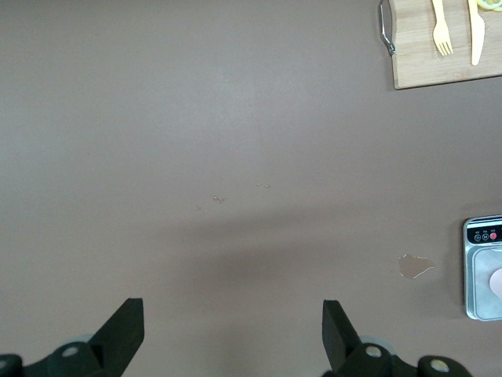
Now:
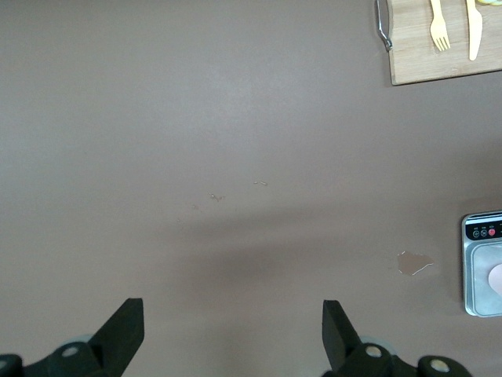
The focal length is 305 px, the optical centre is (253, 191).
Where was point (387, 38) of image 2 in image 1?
[390, 43]
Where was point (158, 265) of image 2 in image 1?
[160, 266]
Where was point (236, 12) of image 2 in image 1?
[241, 16]
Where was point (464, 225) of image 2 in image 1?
[466, 229]
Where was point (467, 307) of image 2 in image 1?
[468, 311]
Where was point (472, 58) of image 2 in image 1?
[474, 63]
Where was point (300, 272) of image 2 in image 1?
[301, 275]
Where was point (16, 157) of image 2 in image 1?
[20, 157]
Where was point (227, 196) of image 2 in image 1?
[229, 198]
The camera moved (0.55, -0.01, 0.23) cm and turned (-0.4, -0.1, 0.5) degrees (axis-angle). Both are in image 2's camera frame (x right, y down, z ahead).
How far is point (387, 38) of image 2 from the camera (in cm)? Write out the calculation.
In image 1: (390, 43)
Lens distortion: small
With the camera's turn undone = (390, 43) rotated by (0.4, 0.1, -0.5) degrees = (390, 39)
Disparity in x = 390 − 387 = 3 px, too small to triangulate
Depth by eye ≈ 52.5 cm
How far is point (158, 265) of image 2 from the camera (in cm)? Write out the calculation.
In image 1: (160, 266)
Lens distortion: small
With the camera's turn undone = (160, 266) rotated by (0.4, 0.1, -0.5) degrees = (161, 265)
Disparity in x = 161 − 158 = 3 px, too small to triangulate
Depth by eye ≈ 59.0 cm
